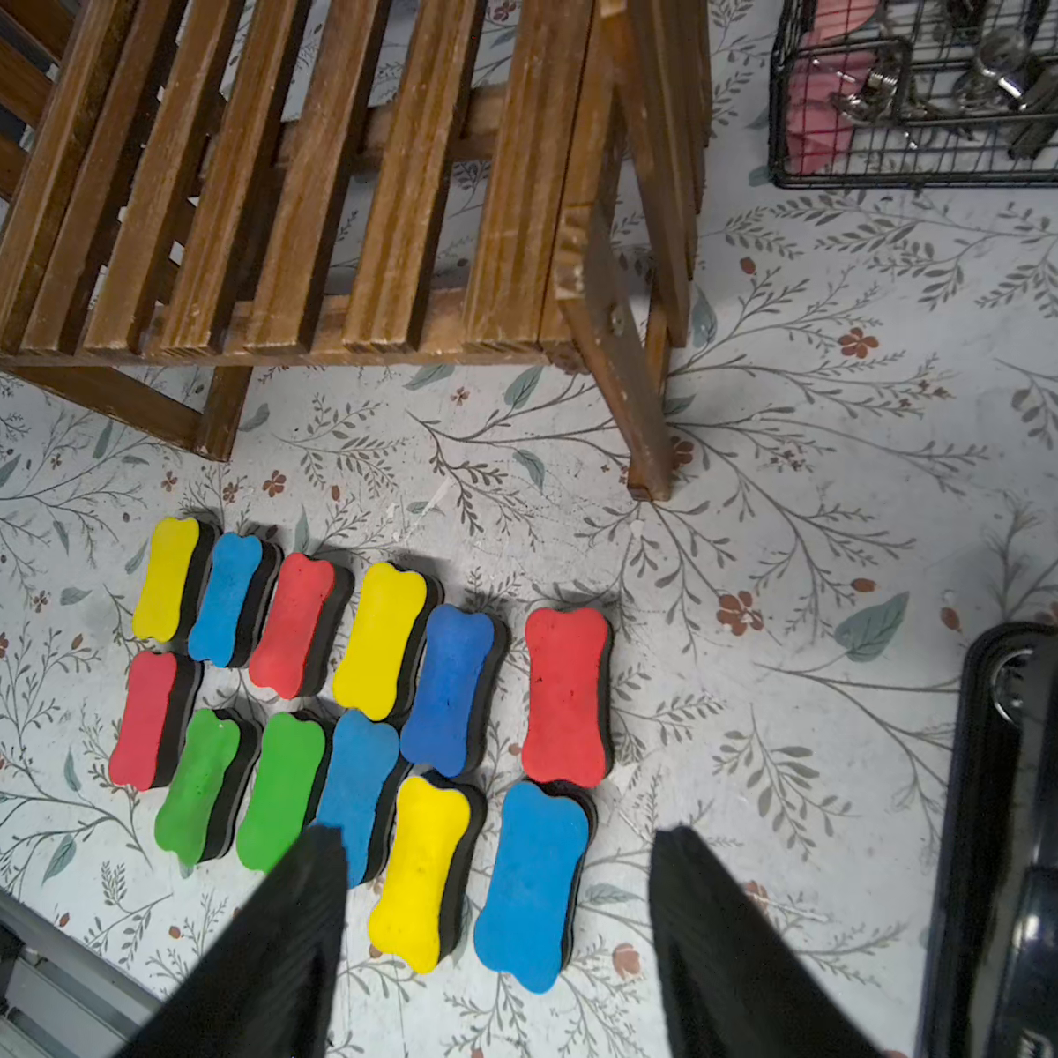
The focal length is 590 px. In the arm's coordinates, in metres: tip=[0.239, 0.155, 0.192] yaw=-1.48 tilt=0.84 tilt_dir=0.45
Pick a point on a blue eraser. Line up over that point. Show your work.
Blue eraser: pixel (534, 884)
Where the gripper would land: (659, 771)
Offset right in the image ≈ -0.053 m
Offset up in the image ≈ -0.042 m
Image right, in the arm's axes = (cos(yaw), sin(yaw)) = (cos(-1.48), sin(-1.48)) = (0.091, -0.996)
Image up, in the arm's axes = (-sin(yaw), cos(yaw)) = (0.996, 0.091)
Move = offset right × image right + offset up × image up = -0.053 × (0.091, -0.996) + (-0.042) × (0.996, 0.091) = (-0.047, 0.049) m
New position = tip + move = (0.239, 0.155) + (-0.047, 0.049) = (0.192, 0.204) m
Distance to move = √((-0.047)² + 0.049²) = 0.068 m
Lined up already (within 0.02 m)? 0.068 ≥ 0.02, so no
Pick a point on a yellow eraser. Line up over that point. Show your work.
Yellow eraser: pixel (420, 875)
Where the gripper would land: (659, 771)
Offset right in the image ≈ -0.106 m
Offset up in the image ≈ -0.043 m
Image right, in the arm's axes = (cos(yaw), sin(yaw)) = (cos(-1.48), sin(-1.48)) = (0.091, -0.996)
Image up, in the arm's axes = (-sin(yaw), cos(yaw)) = (0.996, 0.091)
Move = offset right × image right + offset up × image up = -0.106 × (0.091, -0.996) + (-0.043) × (0.996, 0.091) = (-0.052, 0.102) m
New position = tip + move = (0.239, 0.155) + (-0.052, 0.102) = (0.187, 0.257) m
Distance to move = √((-0.052)² + 0.102²) = 0.114 m
Lined up already (within 0.02 m)? 0.114 ≥ 0.02, so no
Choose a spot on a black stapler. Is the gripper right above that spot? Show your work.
Black stapler: pixel (1056, 825)
Where the gripper would land: (659, 771)
Offset right in the image ≈ 0.117 m
Offset up in the image ≈ -0.006 m
Image right, in the arm's axes = (cos(yaw), sin(yaw)) = (cos(-1.48), sin(-1.48)) = (0.091, -0.996)
Image up, in the arm's axes = (-sin(yaw), cos(yaw)) = (0.996, 0.091)
Move = offset right × image right + offset up × image up = 0.117 × (0.091, -0.996) + (-0.006) × (0.996, 0.091) = (0.005, -0.117) m
New position = tip + move = (0.239, 0.155) + (0.005, -0.117) = (0.244, 0.038) m
Distance to move = √(0.005² + (-0.117)²) = 0.117 m
Lined up (within 0.02 m)? 0.117 ≥ 0.02, so no
